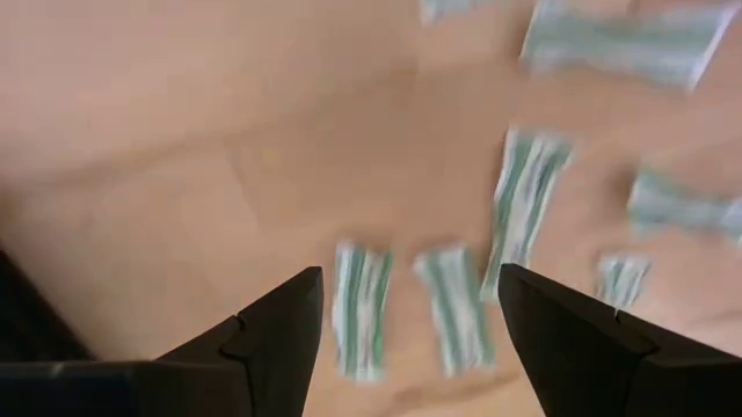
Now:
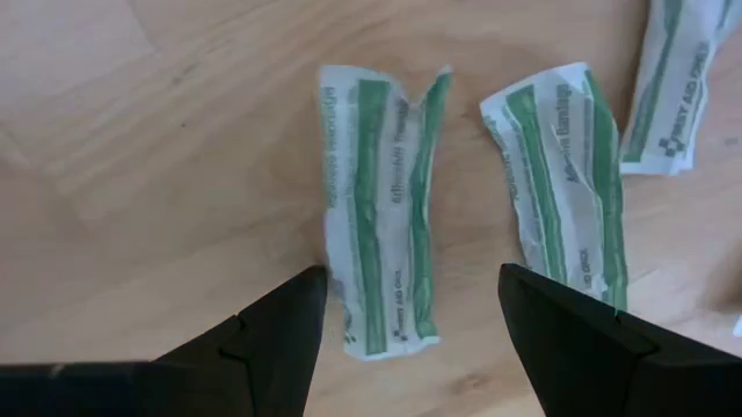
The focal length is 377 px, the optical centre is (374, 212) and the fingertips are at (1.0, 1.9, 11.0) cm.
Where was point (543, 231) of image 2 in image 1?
[446, 319]
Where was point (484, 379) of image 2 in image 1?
[414, 393]
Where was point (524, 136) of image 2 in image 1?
[435, 276]
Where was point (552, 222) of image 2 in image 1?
[451, 314]
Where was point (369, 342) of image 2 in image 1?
[347, 367]
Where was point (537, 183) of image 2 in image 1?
[442, 295]
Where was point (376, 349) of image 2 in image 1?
[350, 371]
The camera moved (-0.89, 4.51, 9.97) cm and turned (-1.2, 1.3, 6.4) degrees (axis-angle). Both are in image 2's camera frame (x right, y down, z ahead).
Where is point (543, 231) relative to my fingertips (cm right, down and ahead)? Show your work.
In image 1: (446, 319)
Lens distortion: small
Corrected for the turn = (446, 319) rotated by (1.2, -1.3, -6.4) degrees = (448, 302)
Disparity in x = 448 - 543 = -95 px
Pixels from centre = 448 - 374 = 74 px
Depth = (focal length * move right - pixels from centre * move ahead) / disparity = (377 * (-0.89) - 74 * 9.97) / (-95) = (-335.53 - 737.78) / (-95) = -1073.31 / (-95) = 11.3 cm
Right of the camera = (x - centre x) * depth / focal length = (543 - 374) * 11.3 / 377 = 5.1 cm
Down from the camera = (y - centre y) * depth / focal length = (231 - 212) * 11.3 / 377 = 0.6 cm
From the fingertips = (right, down, depth) - fingertips = (5.1, 0.6, 11.3) - (1.0, 1.9, 11.0) = (4.1, -1.3, 0.3) cm
Would closing now pinch that exact spot? maybe
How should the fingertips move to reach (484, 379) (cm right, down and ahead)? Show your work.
In image 1: (414, 393)
Lens distortion: small
Corrected for the turn = (414, 393) rotated by (1.2, -1.3, -6.4) degrees = (424, 378)
Disparity in x = 424 - 484 = -60 px
Pixels from centre = 424 - 374 = 50 px
Depth = (focal length * move right - pixels from centre * move ahead) / disparity = (377 * (-0.89) - 50 * 9.97) / (-60) = (-335.53 - 498.5) / (-60) = -834.03 / (-60) = 13.9 cm
Right of the camera = (x - centre x) * depth / focal length = (484 - 374) * 13.9 / 377 = 4.1 cm
Down from the camera = (y - centre y) * depth / focal length = (379 - 212) * 13.9 / 377 = 6.2 cm
From the fingertips = (right, down, depth) - fingertips = (4.1, 6.2, 13.9) - (1.0, 1.9, 11.0) = (3.1, 4.3, 2.9) cm
Would closing now pinch that exact spot? no
